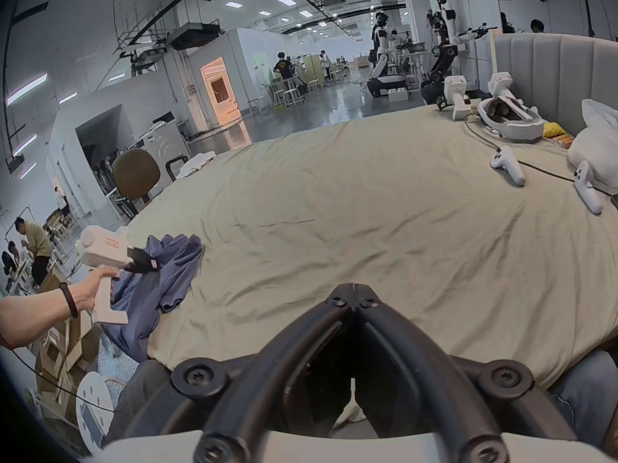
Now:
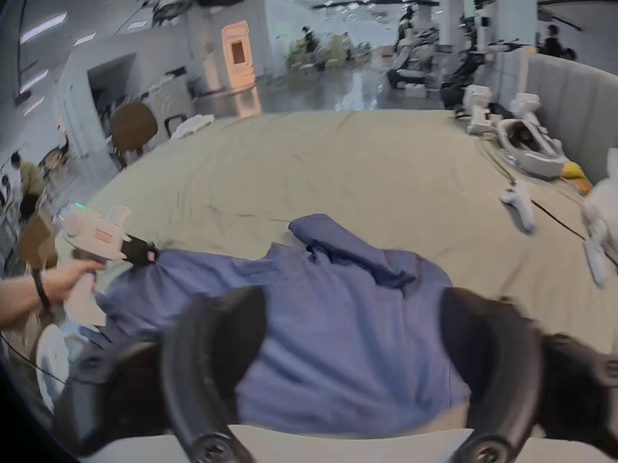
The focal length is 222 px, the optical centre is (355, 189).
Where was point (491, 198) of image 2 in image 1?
[482, 167]
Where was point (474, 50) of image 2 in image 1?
[446, 44]
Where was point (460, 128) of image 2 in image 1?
[446, 118]
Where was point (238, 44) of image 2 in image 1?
[218, 81]
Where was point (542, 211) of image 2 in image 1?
[530, 167]
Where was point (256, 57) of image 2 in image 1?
[237, 92]
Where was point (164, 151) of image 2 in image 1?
[174, 190]
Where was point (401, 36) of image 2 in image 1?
[377, 44]
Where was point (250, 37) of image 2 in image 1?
[228, 72]
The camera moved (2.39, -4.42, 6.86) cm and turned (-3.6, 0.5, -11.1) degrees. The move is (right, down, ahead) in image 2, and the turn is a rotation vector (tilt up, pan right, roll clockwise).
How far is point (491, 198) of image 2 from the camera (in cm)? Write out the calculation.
In image 1: (482, 167)
Lens distortion: too large to triangulate
Depth by eye ≈ 44.2 cm
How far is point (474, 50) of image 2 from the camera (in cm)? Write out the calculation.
In image 1: (446, 44)
Lens distortion: too large to triangulate
Depth by eye ≈ 199.7 cm
